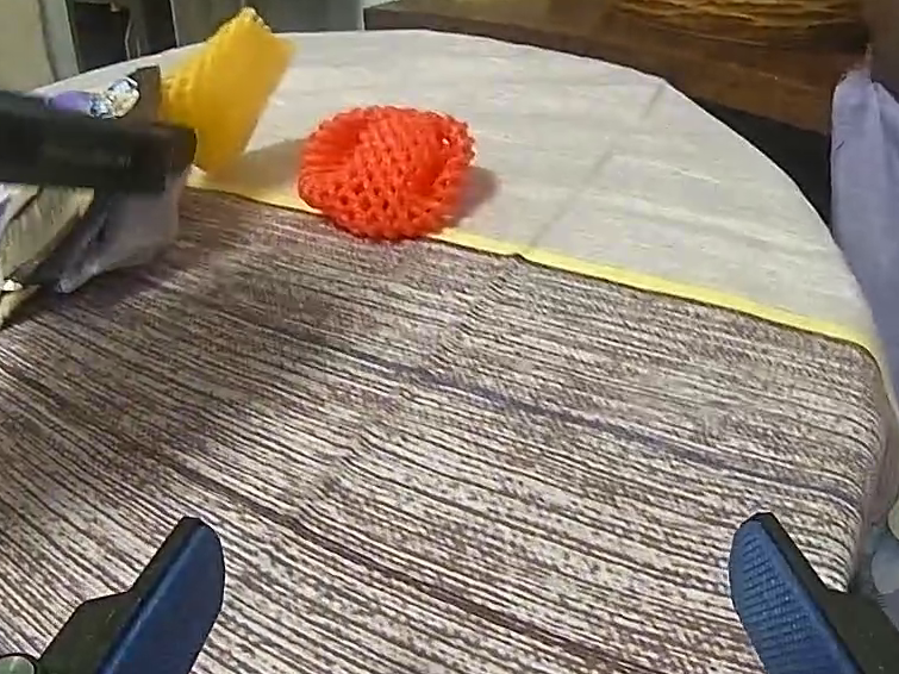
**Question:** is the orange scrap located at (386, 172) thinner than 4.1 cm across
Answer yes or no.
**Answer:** no

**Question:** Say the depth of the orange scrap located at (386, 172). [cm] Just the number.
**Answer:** 32.8

